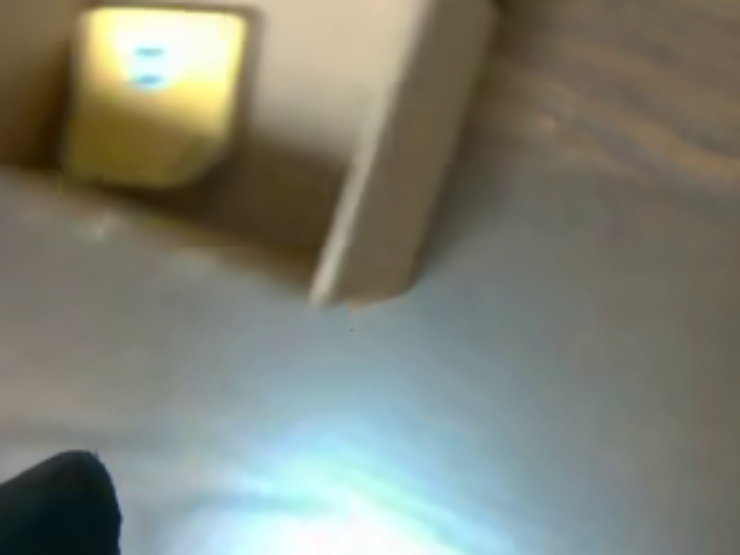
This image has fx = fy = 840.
1. How much distance separates the camera from the box at x=399, y=140, in cm? No need to be exact. Digits only.
29
2. Looking at this photo, what's the depth of the point at x=633, y=551, in cm? No need to be exact. Digits only.
34
3. Please tell me the depth of the point at x=394, y=484 as seen from the camera. Use cm. No need to be exact. Digits only.
37
4. The point at x=738, y=391 is how far from the camera, in cm? No need to be exact. Digits only.
33
5. Estimate the real-world distance between the box at x=399, y=140 and the point at x=394, y=484. Use cm. No need to be exact. Digits only.
16
6. How far is the point at x=340, y=438 from where the picture was taken, in cm? No need to be exact. Digits only.
38
7. Tell me if the point at x=610, y=160 is beyond 20 cm from the camera.
Yep
